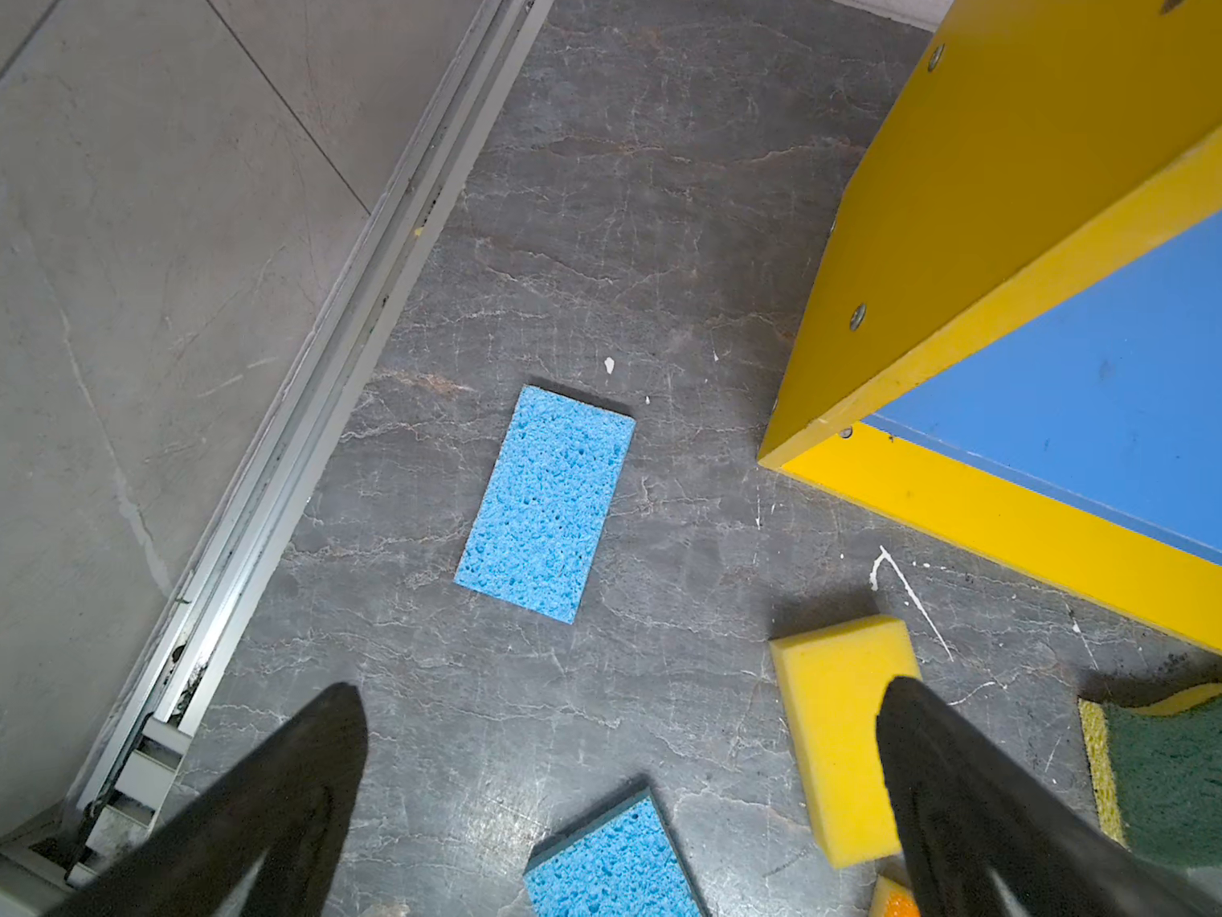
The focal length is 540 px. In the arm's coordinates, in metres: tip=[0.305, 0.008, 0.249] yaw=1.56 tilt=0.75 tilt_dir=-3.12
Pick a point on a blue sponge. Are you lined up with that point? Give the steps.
Blue sponge: at (536, 530)
Spot straight below the gripper: (628, 622)
Gap right in the image ≈ -0.056 m
Gap up in the image ≈ 0.050 m
Image right, in the arm's axes = (cos(yaw), sin(yaw)) = (cos(1.56), sin(1.56)) = (0.011, 1.000)
Image up, in the arm's axes = (-sin(yaw), cos(yaw)) = (-1.000, 0.011)
Move = gap right × image right + gap up × image up = -0.056 × (0.011, 1.000) + 0.050 × (-1.000, 0.011) = (-0.051, -0.055) m
Goal = tip + move = (0.305, 0.008) + (-0.051, -0.055) = (0.254, -0.047) m
Distance to move = √((-0.051)² + (-0.055)²) = 0.075 m
Lined up (within 0.02 m)? 0.075 ≥ 0.02, so no
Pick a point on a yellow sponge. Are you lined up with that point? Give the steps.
Yellow sponge: at (835, 667)
Spot straight below the gripper: (628, 622)
Gap right in the image ≈ 0.110 m
Gap up in the image ≈ -0.021 m
Image right, in the arm's axes = (cos(yaw), sin(yaw)) = (cos(1.56), sin(1.56)) = (0.011, 1.000)
Image up, in the arm's axes = (-sin(yaw), cos(yaw)) = (-1.000, 0.011)
Move = gap right × image right + gap up × image up = 0.110 × (0.011, 1.000) + (-0.021) × (-1.000, 0.011) = (0.022, 0.110) m
Goal = tip + move = (0.305, 0.008) + (0.022, 0.110) = (0.327, 0.118) m
Distance to move = √(0.022² + 0.110²) = 0.112 m
Lined up (within 0.02 m)? 0.112 ≥ 0.02, so no
